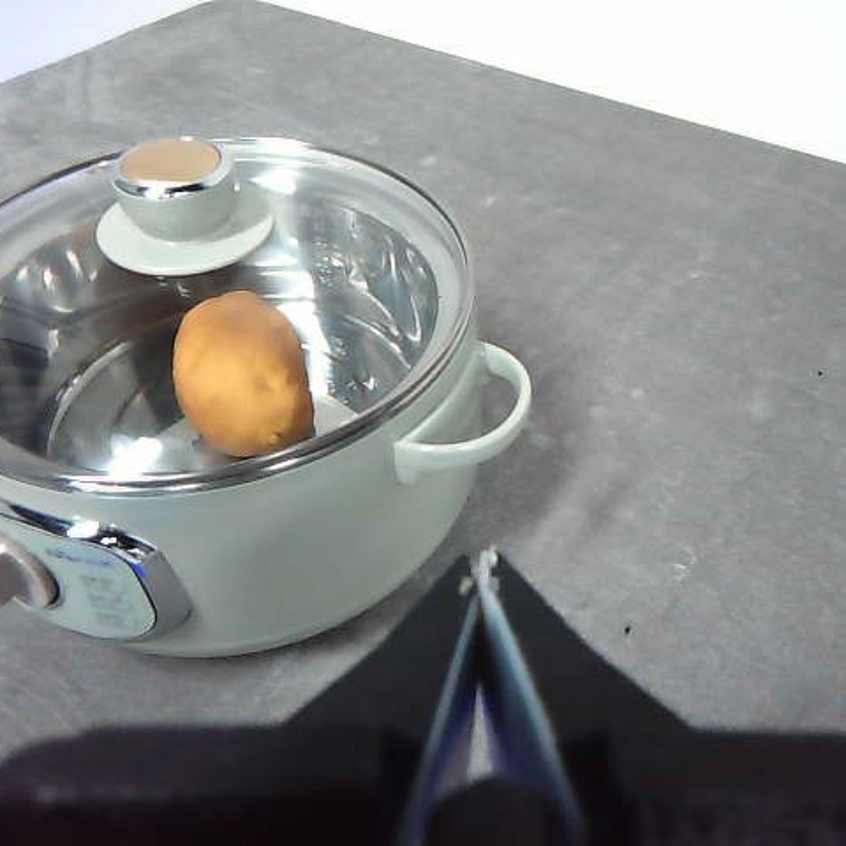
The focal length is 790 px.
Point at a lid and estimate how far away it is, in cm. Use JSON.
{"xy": [37, 342], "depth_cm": 39.8}
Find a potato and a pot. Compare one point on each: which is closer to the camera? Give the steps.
Potato: at (242, 386), depth ≈ 36.3 cm
Pot: at (140, 538), depth ≈ 28.8 cm
Depths: 28.8 < 36.3
Answer: pot
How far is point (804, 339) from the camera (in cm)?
54.1
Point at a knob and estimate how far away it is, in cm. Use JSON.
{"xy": [6, 571], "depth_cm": 30.0}
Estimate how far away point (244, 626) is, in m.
0.337
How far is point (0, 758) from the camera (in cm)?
33.9
